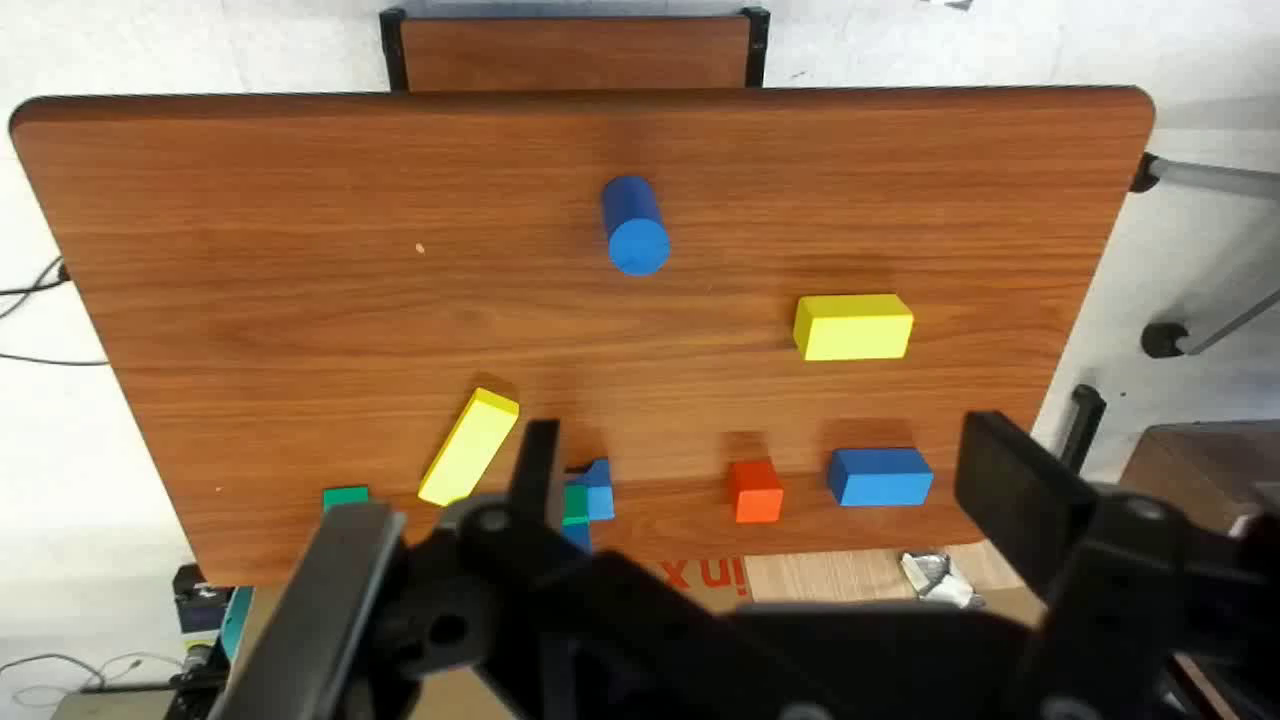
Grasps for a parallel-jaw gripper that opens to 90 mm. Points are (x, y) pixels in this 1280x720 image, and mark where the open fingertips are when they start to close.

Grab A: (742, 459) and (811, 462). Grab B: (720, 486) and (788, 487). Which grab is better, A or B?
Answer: B

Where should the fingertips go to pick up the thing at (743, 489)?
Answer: [[715, 493], [791, 490]]

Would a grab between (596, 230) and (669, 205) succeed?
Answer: Yes

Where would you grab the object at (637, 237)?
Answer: [[586, 230], [682, 211]]

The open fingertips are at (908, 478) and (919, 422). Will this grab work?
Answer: No

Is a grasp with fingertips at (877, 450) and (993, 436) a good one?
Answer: No

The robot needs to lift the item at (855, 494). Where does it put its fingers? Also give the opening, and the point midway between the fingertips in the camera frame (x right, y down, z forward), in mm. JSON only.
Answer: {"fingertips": [[820, 469], [935, 456]], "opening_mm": 82, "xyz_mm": [166, 71, 516]}

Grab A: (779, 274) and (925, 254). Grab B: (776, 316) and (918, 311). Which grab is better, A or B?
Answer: B

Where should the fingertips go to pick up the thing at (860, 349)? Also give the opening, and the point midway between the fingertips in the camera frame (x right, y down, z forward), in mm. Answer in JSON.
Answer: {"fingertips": [[776, 329], [914, 317]], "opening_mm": 86, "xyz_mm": [125, -24, 449]}

